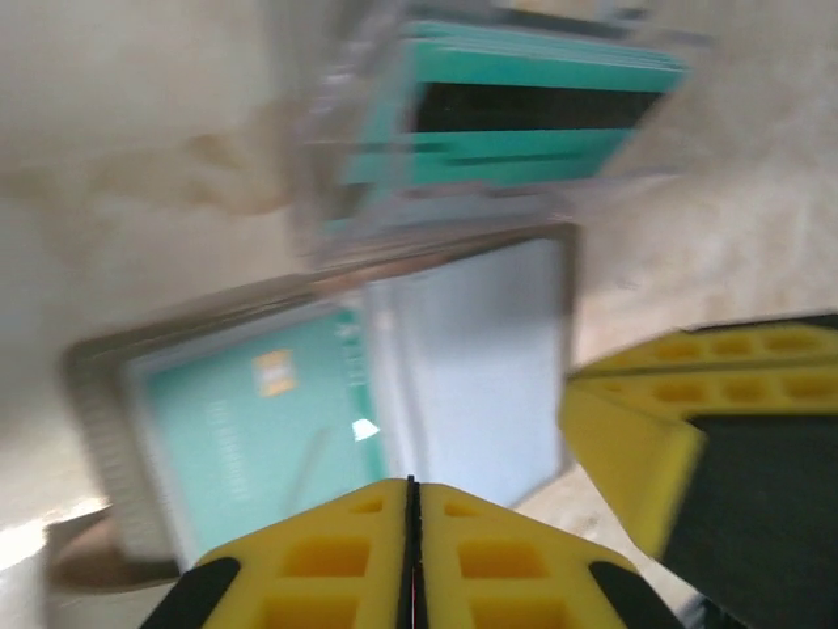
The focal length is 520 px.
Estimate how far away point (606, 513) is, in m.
0.244
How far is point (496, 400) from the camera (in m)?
0.174
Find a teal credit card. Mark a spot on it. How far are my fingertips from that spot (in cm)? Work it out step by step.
Where the fingertips would meet: pixel (414, 507), depth ≈ 9.4 cm
Teal credit card: pixel (257, 422), depth ≈ 12.8 cm
Forward = object depth - fingertip depth = 12.8 - 9.4 = 3.4 cm
Right of the fingertips ≈ -3.9 cm
Down from the fingertips ≈ -0.9 cm
Straight-line distance = √(forward² + right² + down²) = √(3.4² + (-3.9)² + (-0.9)²) = 5.3 cm
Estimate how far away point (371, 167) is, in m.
0.111
